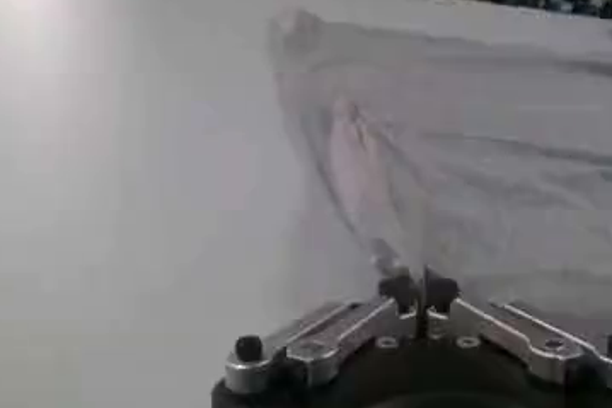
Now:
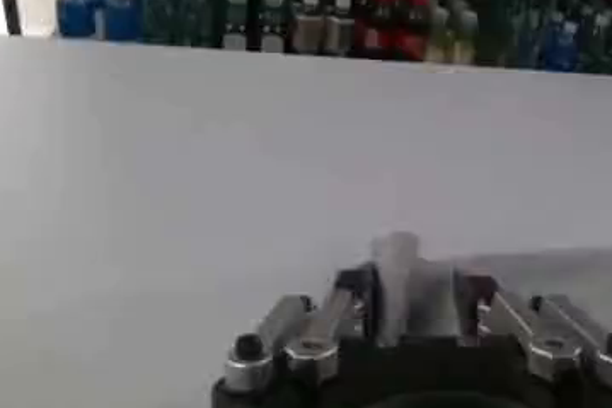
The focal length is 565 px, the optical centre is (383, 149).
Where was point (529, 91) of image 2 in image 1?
[455, 8]
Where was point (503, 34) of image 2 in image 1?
hidden
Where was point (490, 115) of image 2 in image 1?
[416, 17]
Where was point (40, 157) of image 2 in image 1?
[99, 5]
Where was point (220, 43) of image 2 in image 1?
hidden
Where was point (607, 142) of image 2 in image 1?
[502, 40]
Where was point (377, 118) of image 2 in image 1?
[329, 10]
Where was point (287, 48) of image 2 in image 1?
hidden
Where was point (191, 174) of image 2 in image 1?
[192, 22]
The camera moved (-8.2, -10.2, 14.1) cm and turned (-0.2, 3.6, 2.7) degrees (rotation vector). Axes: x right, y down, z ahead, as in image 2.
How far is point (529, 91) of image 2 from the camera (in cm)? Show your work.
Same point in image 1: (455, 8)
Lens distortion: small
Corrected for the turn = (455, 8) rotated by (0.2, -3.6, -2.7) degrees = (413, 4)
Disparity in x = 413 - 529 = -116 px
Pixels from centre = 413 - 383 = 30 px
Depth = (focal length · move right - pixels from centre · move ahead) / disparity = (565 · (-8.2) - 30 · 14.1) / (-116) = (-4633 - 423) / (-116) = -5056 / (-116) = 43.6 cm
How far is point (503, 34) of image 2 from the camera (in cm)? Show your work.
Same point in image 1: hidden, so can't triangulate
Depth ≈ 124.1 cm
